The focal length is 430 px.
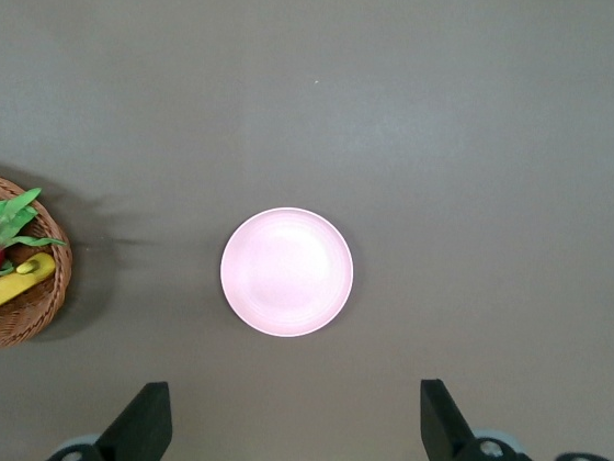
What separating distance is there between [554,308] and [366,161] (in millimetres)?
389

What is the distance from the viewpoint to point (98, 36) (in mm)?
619

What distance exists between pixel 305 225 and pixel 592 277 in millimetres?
472

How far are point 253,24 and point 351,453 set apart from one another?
27.23 inches

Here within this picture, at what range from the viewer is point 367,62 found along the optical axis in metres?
0.62

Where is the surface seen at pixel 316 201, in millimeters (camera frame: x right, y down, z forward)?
(15, -44, 647)

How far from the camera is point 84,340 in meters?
0.67

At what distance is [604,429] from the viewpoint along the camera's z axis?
69.5 cm

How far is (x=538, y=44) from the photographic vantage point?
0.62 meters

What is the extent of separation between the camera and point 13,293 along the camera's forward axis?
23.32 inches

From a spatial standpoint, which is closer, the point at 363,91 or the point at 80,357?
the point at 363,91

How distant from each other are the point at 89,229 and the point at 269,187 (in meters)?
0.28

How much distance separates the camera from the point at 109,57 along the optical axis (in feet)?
2.04

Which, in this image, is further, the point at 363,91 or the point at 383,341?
the point at 383,341

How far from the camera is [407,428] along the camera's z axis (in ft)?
2.27

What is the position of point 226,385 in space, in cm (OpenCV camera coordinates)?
(-12.9, 24.9, 68.3)

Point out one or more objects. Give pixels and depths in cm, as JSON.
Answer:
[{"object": "pink plate", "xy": [286, 272], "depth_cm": 65.3}]
